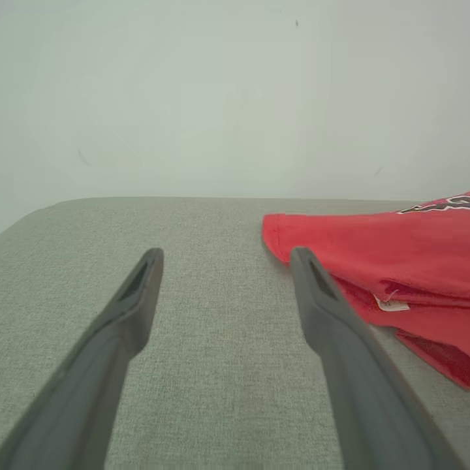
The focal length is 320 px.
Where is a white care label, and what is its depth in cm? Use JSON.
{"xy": [392, 305], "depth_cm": 25.1}
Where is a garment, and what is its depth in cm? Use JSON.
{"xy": [433, 265], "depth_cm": 26.1}
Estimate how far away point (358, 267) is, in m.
0.266
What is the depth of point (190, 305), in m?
0.274
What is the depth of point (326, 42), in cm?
51.7
